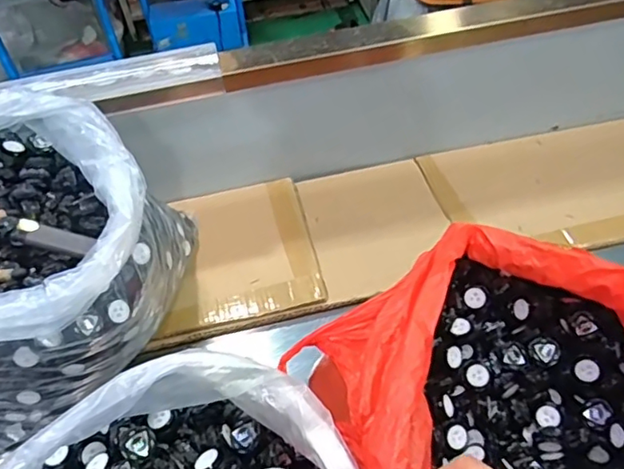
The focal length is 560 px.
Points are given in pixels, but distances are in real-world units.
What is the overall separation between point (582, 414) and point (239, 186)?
1.619 feet

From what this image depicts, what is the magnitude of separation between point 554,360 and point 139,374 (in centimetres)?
38.3

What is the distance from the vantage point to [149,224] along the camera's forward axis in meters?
0.547

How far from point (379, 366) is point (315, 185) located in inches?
15.49

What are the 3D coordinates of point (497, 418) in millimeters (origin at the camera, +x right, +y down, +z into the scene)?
(170, 171, 526)

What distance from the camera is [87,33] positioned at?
7.338ft

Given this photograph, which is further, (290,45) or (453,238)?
(290,45)

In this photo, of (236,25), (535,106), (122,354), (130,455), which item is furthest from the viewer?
(236,25)

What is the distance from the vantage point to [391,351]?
0.467 metres

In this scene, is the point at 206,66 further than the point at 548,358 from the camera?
Yes

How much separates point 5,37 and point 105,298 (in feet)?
6.904

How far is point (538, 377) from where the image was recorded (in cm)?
53.9

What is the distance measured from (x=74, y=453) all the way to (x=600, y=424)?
1.489ft

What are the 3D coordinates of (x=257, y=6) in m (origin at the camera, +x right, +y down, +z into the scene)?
(-0.251, -1.023, 2.563)

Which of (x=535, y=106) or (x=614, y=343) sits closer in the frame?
(x=614, y=343)

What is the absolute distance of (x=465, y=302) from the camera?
1.879 ft

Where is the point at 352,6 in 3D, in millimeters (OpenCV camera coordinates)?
(175, -1007, 2544)

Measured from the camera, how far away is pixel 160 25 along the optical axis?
2.180m

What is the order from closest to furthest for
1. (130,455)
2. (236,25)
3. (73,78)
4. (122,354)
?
(130,455), (122,354), (73,78), (236,25)

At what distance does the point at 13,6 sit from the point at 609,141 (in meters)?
2.064

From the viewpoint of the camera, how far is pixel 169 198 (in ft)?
2.487

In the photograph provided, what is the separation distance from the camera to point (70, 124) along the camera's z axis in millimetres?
523

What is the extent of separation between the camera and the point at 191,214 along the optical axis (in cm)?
75.3
